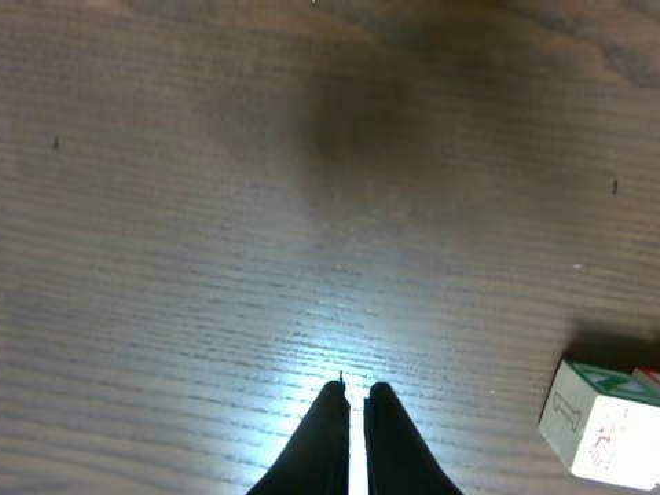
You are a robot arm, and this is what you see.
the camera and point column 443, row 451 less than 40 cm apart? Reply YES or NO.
YES
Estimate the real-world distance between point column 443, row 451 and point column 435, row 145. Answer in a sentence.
The Euclidean distance from point column 443, row 451 to point column 435, row 145 measures 12.2 cm.
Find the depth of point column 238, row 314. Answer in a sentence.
From where the picture was taken, point column 238, row 314 is about 17.1 cm away.
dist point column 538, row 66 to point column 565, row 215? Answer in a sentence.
Point column 565, row 215 lies at a distance from point column 538, row 66 of about 5.4 cm.
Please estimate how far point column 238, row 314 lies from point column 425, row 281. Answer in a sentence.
A straight line from point column 238, row 314 to point column 425, row 281 would be 7.2 cm long.
